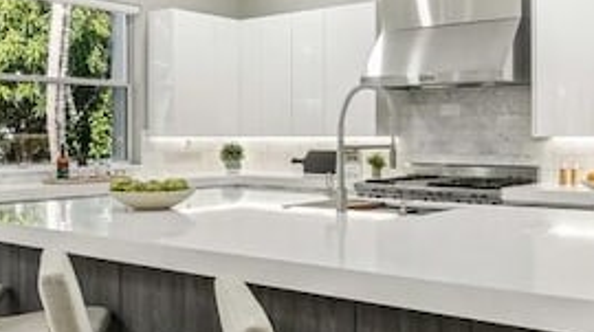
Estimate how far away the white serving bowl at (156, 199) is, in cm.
294.7
